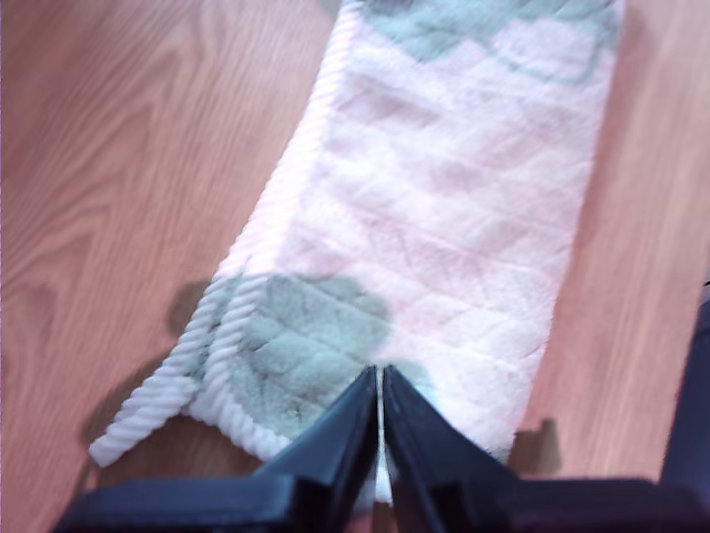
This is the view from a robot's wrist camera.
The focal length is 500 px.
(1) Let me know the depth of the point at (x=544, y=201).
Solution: I'd say 232 millimetres.
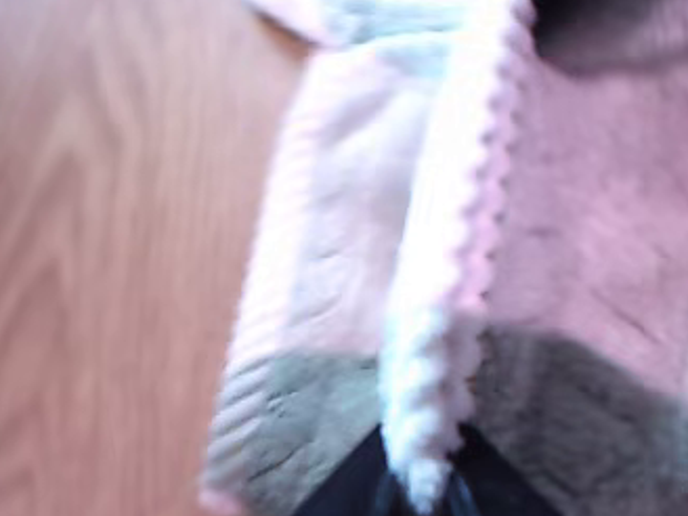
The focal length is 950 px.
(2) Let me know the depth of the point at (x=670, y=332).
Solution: I'd say 184 millimetres.
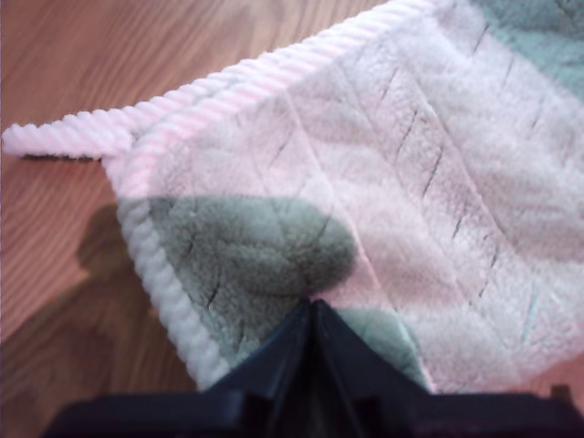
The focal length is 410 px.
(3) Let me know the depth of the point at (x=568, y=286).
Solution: I'd say 126 millimetres.
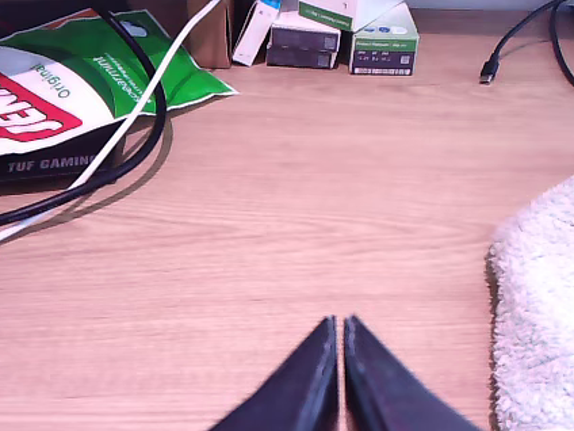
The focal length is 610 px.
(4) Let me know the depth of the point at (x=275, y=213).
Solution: I'd say 334 millimetres.
